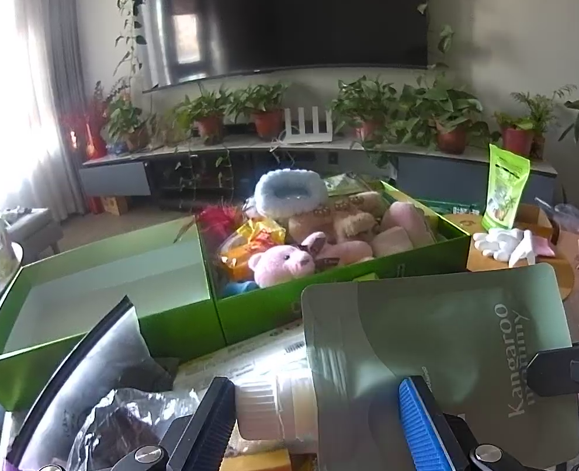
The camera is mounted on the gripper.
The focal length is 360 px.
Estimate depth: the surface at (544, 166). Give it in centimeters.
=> 122.3 cm.
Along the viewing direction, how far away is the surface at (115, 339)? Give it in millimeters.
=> 249 mm.
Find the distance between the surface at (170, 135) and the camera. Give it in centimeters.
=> 195.6 cm.
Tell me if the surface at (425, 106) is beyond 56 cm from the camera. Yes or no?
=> Yes.
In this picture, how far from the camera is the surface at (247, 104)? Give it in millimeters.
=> 1641 mm.
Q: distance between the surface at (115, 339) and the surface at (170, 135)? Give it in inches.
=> 75.3 in.
